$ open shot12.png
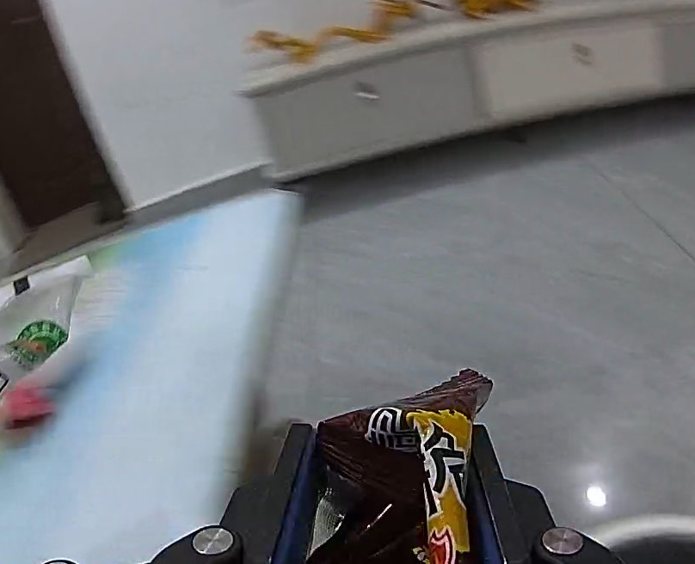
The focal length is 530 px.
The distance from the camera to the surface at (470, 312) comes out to 1.0m.
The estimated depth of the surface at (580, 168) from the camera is 1.3m.
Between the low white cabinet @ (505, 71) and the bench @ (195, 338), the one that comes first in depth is the bench.
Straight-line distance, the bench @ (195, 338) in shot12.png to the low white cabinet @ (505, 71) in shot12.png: 1.3m.
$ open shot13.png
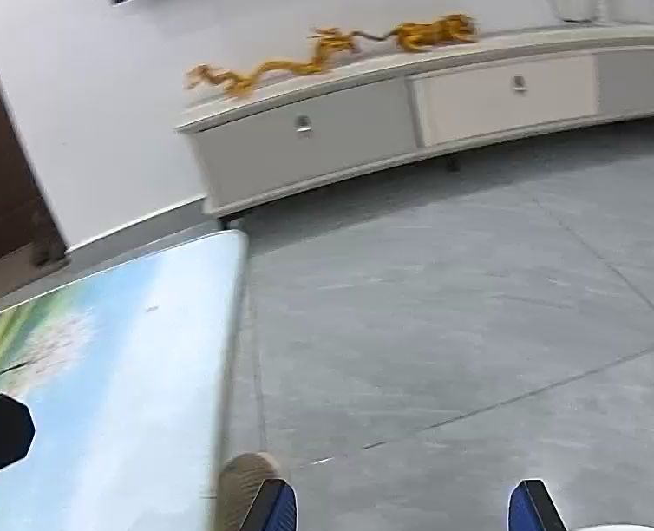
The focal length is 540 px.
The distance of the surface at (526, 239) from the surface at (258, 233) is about 0.8m.
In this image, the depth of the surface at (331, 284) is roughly 1.3m.
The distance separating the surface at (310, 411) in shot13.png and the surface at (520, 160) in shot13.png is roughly 1.1m.
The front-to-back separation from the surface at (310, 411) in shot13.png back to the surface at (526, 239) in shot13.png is 0.3m.
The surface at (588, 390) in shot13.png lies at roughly 0.8m from the camera.
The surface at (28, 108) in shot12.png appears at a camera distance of 2.2m.
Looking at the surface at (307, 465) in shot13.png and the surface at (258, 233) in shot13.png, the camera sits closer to the surface at (307, 465) in shot13.png.
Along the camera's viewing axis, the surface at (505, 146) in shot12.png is 1.6m out.
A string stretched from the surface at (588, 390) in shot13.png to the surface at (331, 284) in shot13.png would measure 0.7m.
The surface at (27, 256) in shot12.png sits 2.2m from the camera.
